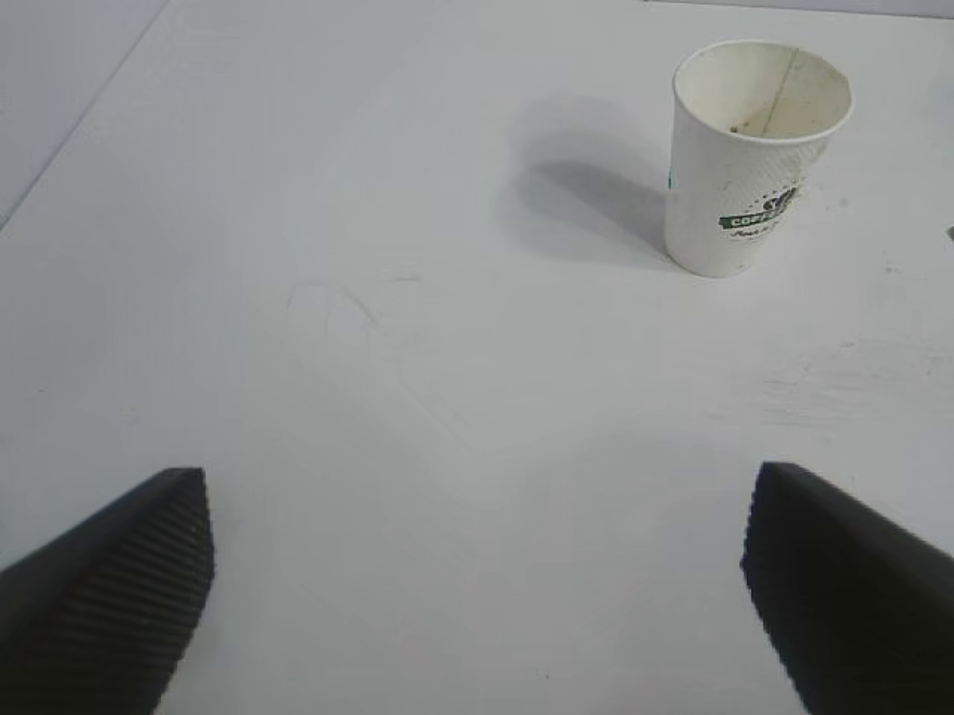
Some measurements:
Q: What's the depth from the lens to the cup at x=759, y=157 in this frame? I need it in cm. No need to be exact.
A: The depth is 37 cm.
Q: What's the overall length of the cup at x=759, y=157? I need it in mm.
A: I'd say 127 mm.
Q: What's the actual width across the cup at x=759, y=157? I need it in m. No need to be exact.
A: Something like 0.08 m.
